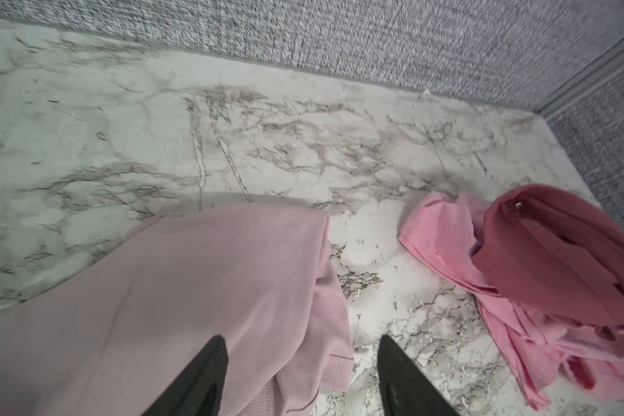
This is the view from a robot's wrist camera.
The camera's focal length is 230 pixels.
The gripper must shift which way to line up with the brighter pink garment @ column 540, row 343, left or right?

right

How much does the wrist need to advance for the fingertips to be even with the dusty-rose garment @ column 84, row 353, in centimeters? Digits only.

4.8

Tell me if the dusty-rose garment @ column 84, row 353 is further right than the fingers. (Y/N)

N

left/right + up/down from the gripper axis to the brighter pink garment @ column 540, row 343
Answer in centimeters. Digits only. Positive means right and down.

(26.5, 14.3)

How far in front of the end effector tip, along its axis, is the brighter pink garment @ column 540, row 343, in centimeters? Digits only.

10.6

